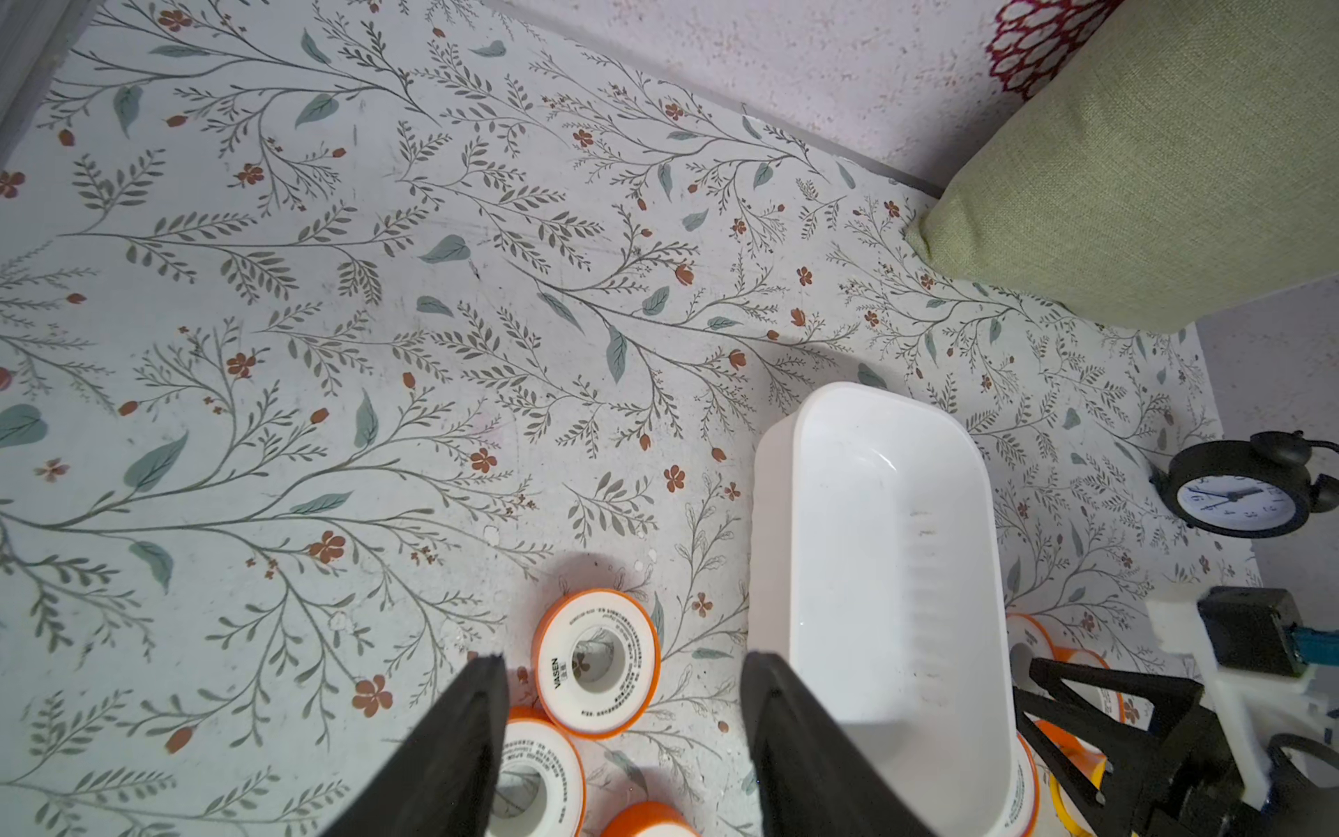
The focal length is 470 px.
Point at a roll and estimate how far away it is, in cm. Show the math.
Location: (597, 643)
Edge pixels: (533, 664), (660, 664)
Size in the image = 660 - 533 = 127 px
True size ~ 7.1 cm
Distance from the camera = focal length * true size / size in the image = 470 * 7.1 / 127 = 26.3 cm
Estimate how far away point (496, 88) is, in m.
0.343
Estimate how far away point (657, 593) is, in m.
0.298
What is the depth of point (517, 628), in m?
0.269
